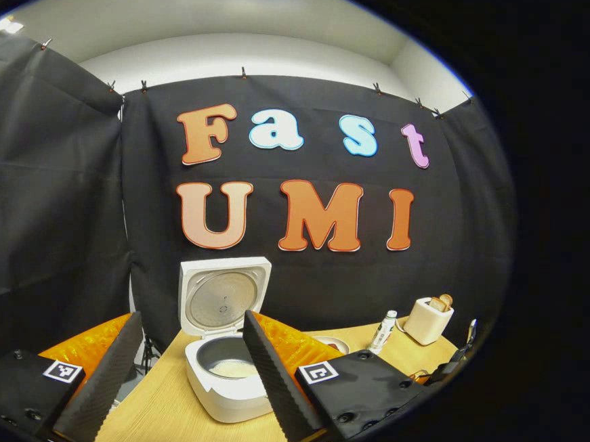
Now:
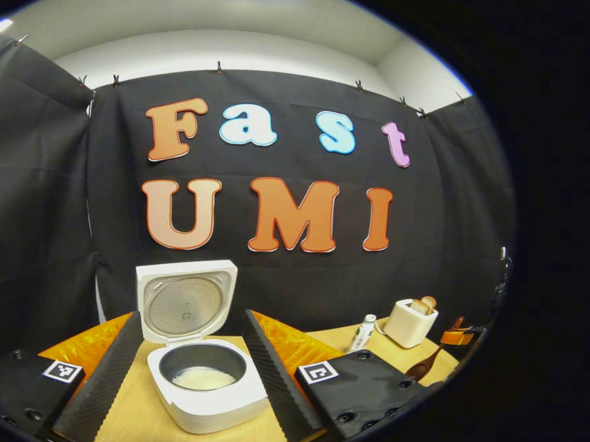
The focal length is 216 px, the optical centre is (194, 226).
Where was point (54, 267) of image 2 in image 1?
[92, 265]
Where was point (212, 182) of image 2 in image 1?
[244, 185]
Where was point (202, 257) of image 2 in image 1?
[238, 255]
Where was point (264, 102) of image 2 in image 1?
[289, 107]
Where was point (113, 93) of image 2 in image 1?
[142, 98]
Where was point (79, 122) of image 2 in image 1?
[112, 127]
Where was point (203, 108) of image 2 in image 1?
[232, 114]
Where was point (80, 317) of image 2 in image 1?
[114, 313]
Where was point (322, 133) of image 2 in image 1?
[346, 136]
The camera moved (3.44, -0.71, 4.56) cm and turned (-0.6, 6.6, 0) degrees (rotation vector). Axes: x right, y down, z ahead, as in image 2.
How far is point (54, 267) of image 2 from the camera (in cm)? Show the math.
In image 1: (92, 265)
Lens distortion: too large to triangulate
Depth by eye ≈ 67.2 cm
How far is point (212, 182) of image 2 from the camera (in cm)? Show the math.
In image 1: (244, 185)
Lens distortion: too large to triangulate
Depth by eye ≈ 81.8 cm
